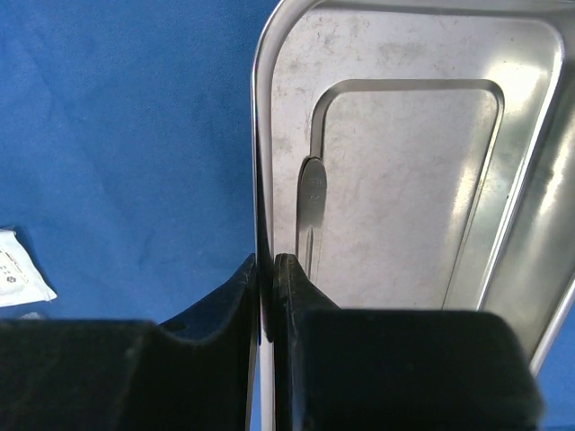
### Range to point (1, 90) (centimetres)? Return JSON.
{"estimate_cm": 18.9}

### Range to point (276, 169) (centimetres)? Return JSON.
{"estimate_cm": 16.2}

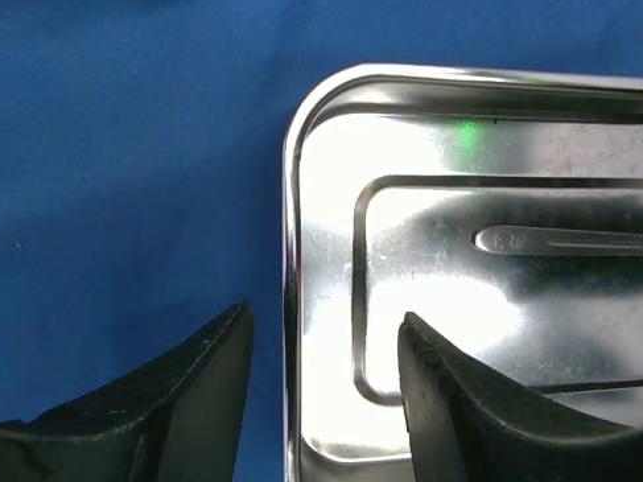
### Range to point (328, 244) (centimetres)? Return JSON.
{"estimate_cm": 20.2}

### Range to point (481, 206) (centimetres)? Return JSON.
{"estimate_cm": 21.1}

